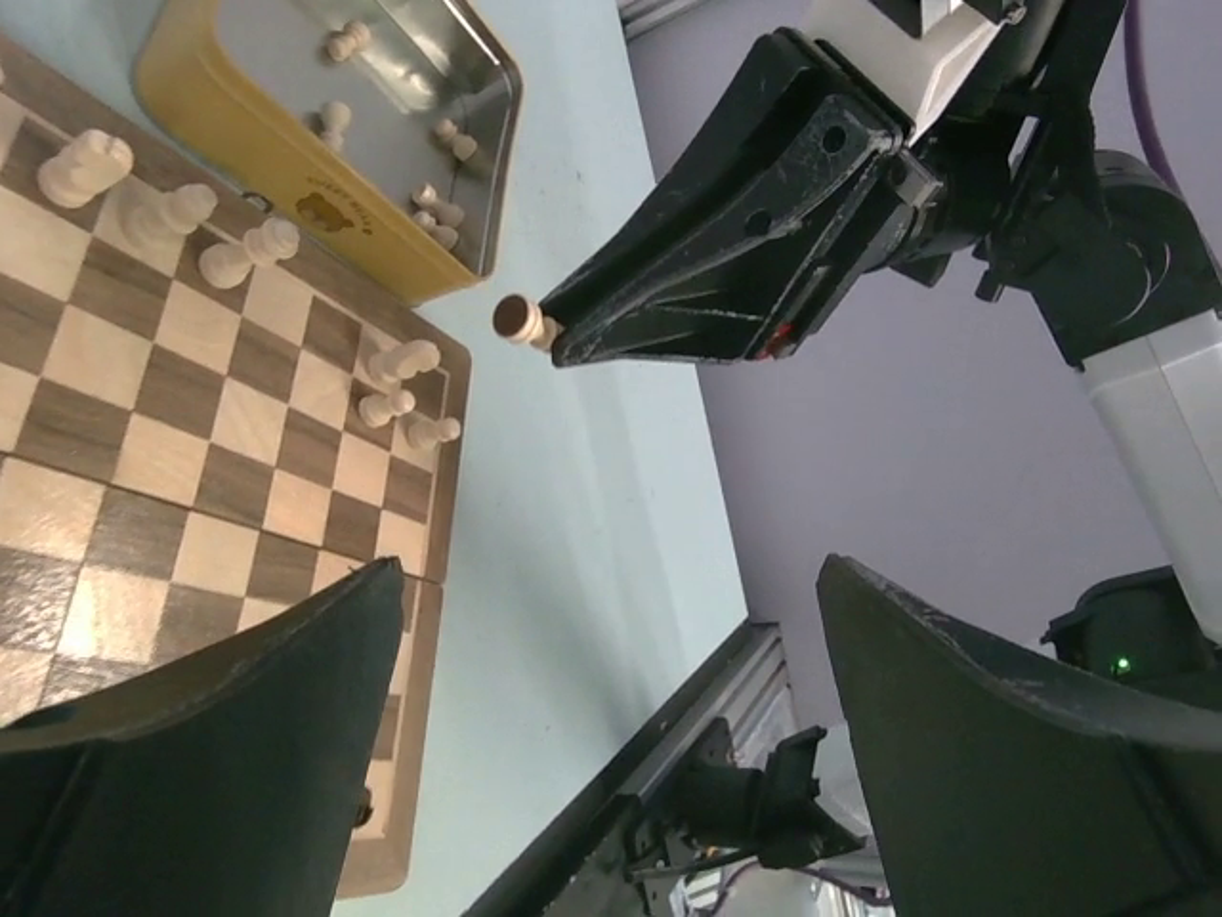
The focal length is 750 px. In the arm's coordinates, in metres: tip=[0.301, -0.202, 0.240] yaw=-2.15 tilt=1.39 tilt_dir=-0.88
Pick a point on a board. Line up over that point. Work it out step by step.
Board: pixel (197, 478)
Spot straight below the gripper: (94, 624)
Error right in the image ≈ 0.025 m
Error up in the image ≈ 0.059 m
Image right, in the arm's axes = (cos(yaw), sin(yaw)) = (cos(-2.15), sin(-2.15)) = (-0.547, -0.837)
Image up, in the arm's axes = (-sin(yaw), cos(yaw)) = (0.837, -0.547)
Move = error right · image right + error up · image up = 0.025 · (-0.547, -0.837) + 0.059 · (0.837, -0.547) = (0.036, -0.053) m
Goal = tip + move = (0.301, -0.202) + (0.036, -0.053) = (0.337, -0.255) m
Distance to move = √(0.036² + (-0.053)²) = 0.064 m
Lined up before the move (within 0.02 m)? 0.064 ≥ 0.02, so no
